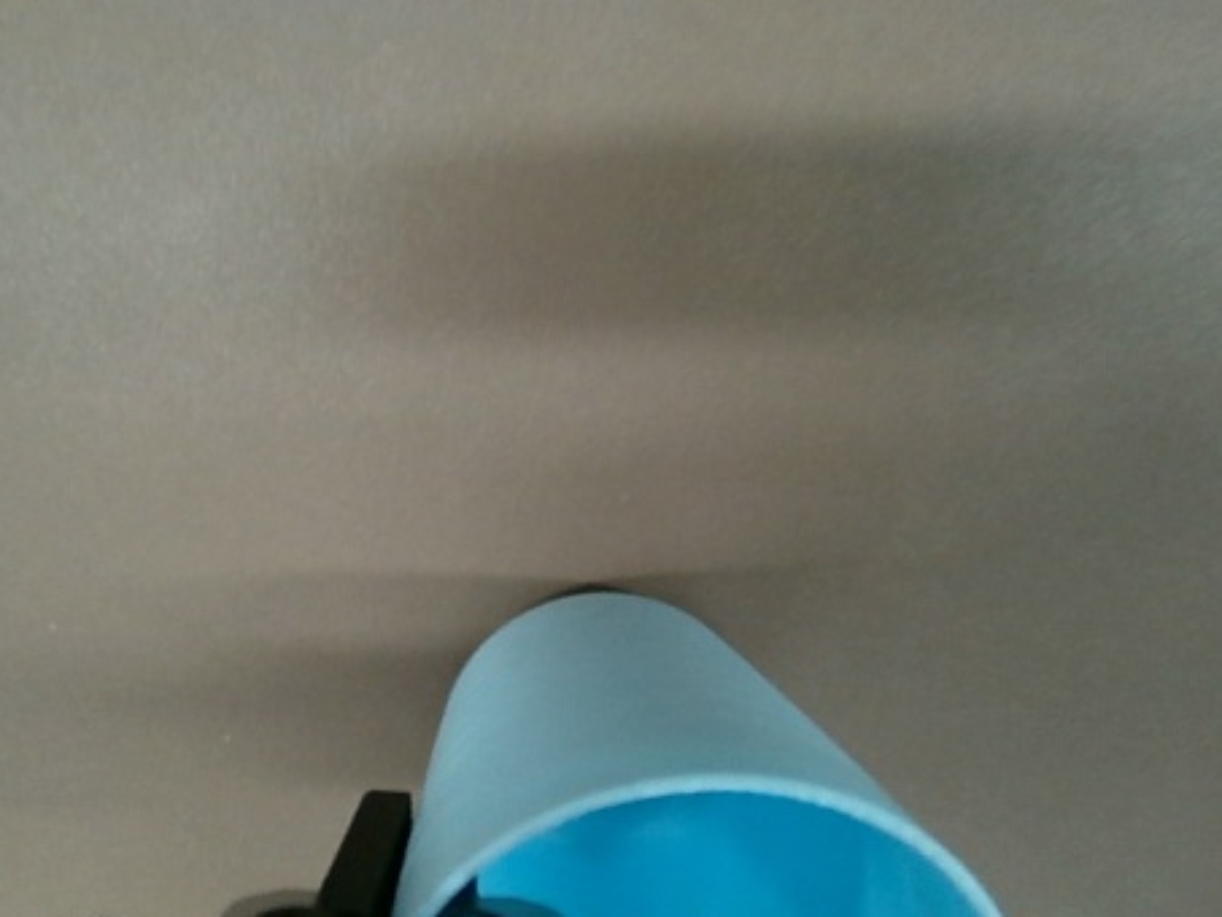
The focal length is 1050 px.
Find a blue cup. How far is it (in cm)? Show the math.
Location: (621, 780)
Opposite edges: (407, 859), (949, 856)
Span in the image = √((949 - 407)² + (859 - 856)²) = 542 px
Real span ≈ 6.4 cm
Distance from the camera = focal length × real span / span in the image = 1050 × 6.4 / 542 = 12.4 cm
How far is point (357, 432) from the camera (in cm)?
18.6
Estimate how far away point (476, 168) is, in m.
0.17
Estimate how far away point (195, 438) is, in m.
0.19
